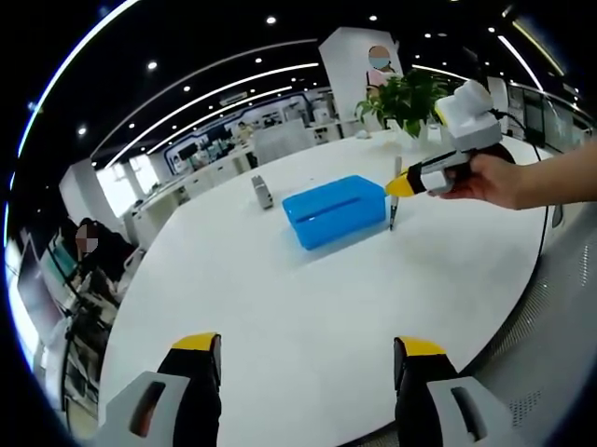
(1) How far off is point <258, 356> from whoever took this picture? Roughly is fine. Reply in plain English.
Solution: Somewhere near 20 cm.
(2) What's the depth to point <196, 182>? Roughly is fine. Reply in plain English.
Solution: Point <196, 182> sits about 225 cm away.
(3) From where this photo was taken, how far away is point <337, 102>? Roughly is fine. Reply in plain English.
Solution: That's 285 cm.
